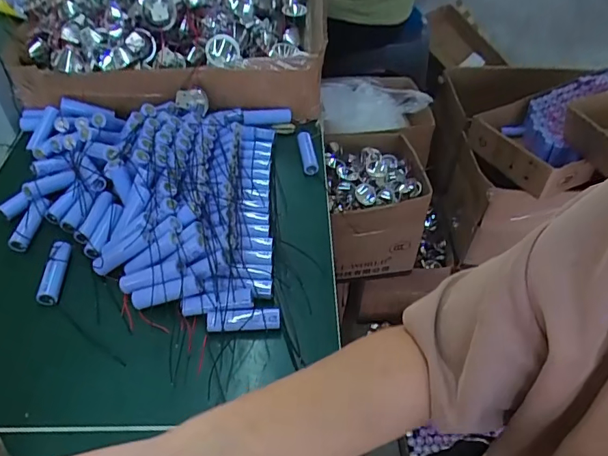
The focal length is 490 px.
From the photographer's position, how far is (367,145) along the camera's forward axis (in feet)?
3.329

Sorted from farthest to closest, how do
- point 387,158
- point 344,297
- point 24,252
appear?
1. point 344,297
2. point 387,158
3. point 24,252

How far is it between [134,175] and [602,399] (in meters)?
0.436

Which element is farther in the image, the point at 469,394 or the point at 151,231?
the point at 151,231

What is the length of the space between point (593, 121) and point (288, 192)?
1.989ft

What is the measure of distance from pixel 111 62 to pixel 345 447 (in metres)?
0.522

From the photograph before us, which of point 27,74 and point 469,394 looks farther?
point 27,74

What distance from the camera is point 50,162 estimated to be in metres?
0.553

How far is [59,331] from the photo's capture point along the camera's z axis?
0.439 meters

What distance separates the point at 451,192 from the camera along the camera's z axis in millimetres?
1210

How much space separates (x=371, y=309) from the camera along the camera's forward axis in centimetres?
125.0

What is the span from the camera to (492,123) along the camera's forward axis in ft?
3.269

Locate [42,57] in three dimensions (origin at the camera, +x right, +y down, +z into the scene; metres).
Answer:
(-0.346, -0.226, 0.643)

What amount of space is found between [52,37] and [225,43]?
23.4 centimetres

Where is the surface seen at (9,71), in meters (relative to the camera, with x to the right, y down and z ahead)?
(-0.358, -0.190, 0.591)

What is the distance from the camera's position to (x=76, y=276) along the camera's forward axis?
18.72 inches

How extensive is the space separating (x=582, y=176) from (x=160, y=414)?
0.843 meters

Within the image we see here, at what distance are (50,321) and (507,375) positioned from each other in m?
0.385

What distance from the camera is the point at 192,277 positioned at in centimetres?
43.7

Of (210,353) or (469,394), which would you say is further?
(210,353)

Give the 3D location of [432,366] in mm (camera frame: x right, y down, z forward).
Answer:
(92, 99, 348)

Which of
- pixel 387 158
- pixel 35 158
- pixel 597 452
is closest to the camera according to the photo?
pixel 597 452

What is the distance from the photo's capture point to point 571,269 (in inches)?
9.16
